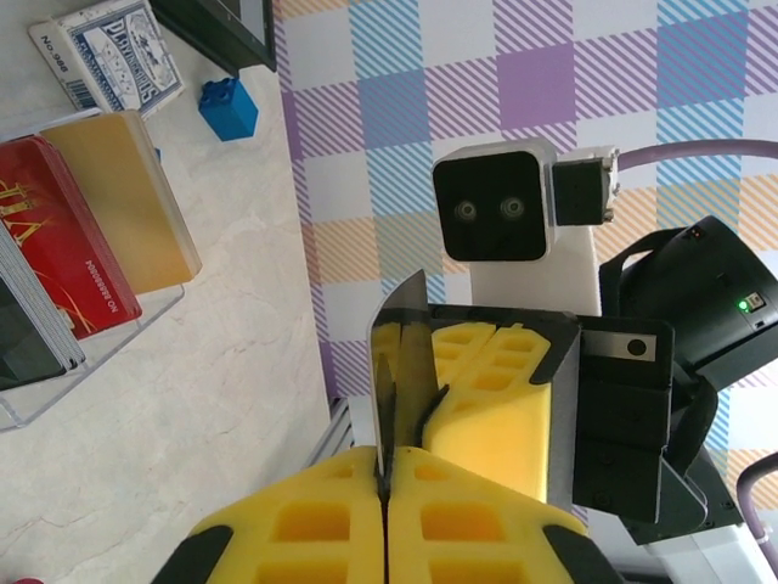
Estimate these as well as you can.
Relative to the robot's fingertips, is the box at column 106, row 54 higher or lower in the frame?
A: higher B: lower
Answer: A: higher
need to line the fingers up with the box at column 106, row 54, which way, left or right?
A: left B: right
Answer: A: left
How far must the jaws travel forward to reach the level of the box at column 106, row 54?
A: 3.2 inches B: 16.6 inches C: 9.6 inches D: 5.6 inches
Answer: C: 9.6 inches
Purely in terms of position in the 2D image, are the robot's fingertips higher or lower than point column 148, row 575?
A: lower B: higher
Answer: B: higher
